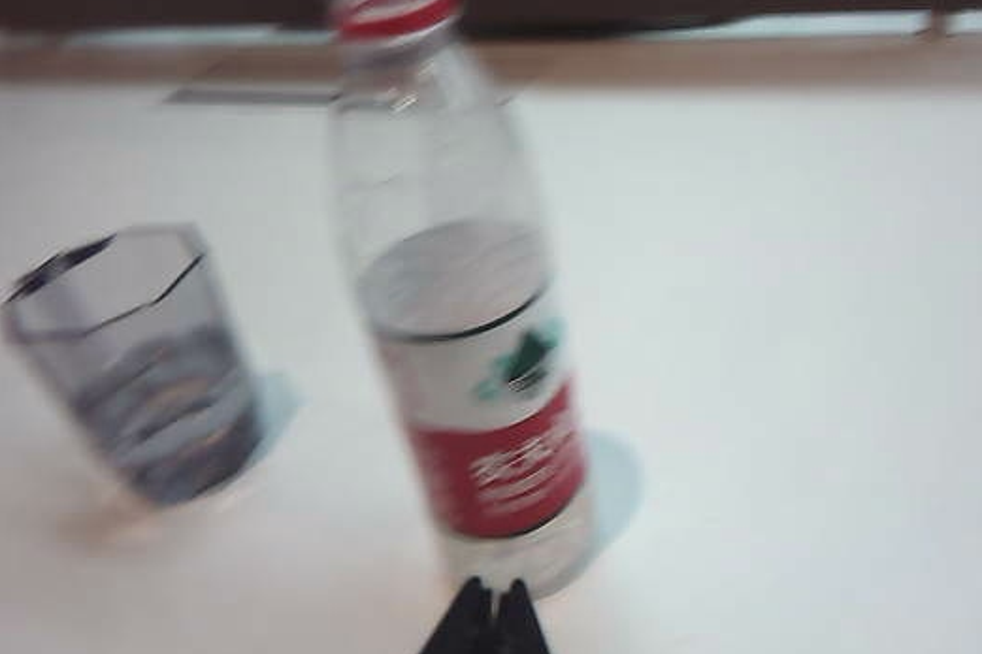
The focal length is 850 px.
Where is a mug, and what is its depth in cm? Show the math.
Location: (142, 362)
Edges: (86, 243), (190, 499)
Apparent span = √((190 - 86)² + (499 - 243)²) = 276 px
Real span ≈ 12.5 cm
Distance from the camera = focal length · real span / apparent span = 850 · 12.5 / 276 = 38.5 cm
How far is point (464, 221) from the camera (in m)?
0.24
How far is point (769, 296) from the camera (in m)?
0.45
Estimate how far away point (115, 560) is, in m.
0.37
